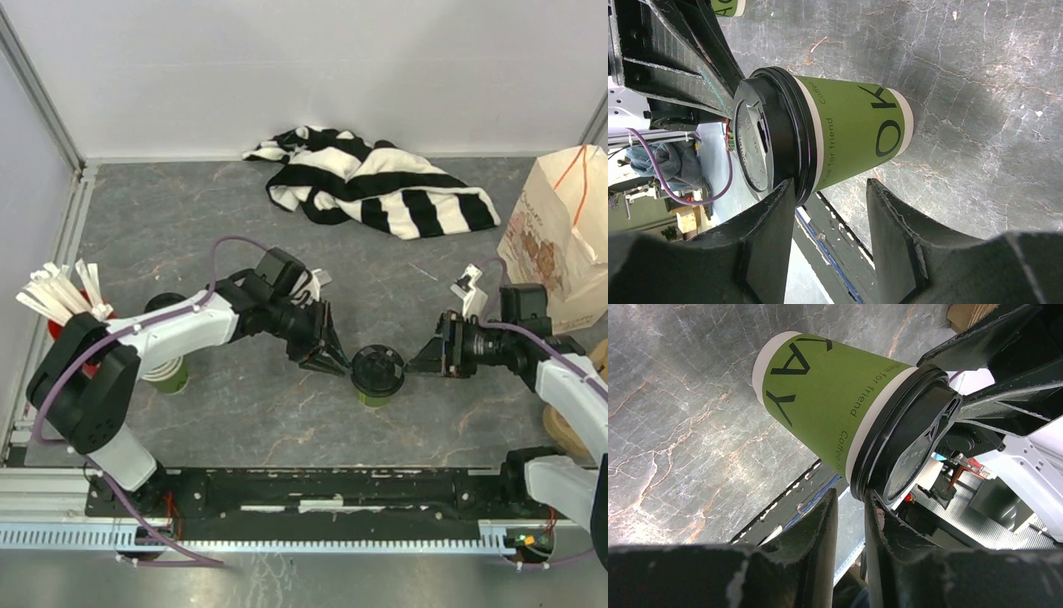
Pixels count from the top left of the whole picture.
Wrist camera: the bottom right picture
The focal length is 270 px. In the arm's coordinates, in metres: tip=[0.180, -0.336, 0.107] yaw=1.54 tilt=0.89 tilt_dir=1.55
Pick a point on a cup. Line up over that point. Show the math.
Cup: pixel (827, 393)
Where the gripper would land: (736, 413)
Offset right in the image ≈ 0.023 m
Offset up in the image ≈ 0.036 m
Image right, in the arm's axes = (cos(yaw), sin(yaw)) = (cos(1.54), sin(1.54)) = (0.031, 1.000)
Image up, in the arm's axes = (-sin(yaw), cos(yaw)) = (-1.000, 0.031)
Move = offset right × image right + offset up × image up = 0.023 × (0.031, 1.000) + 0.036 × (-1.000, 0.031) = (-0.035, 0.024) m
New position = tip + move = (0.180, -0.336) + (-0.035, 0.024) = (0.145, -0.312) m
Length of the move = √((-0.035)² + 0.024²) = 0.042 m
Lined up to begin with (within 0.02 m)? 0.042 ≥ 0.02, so no
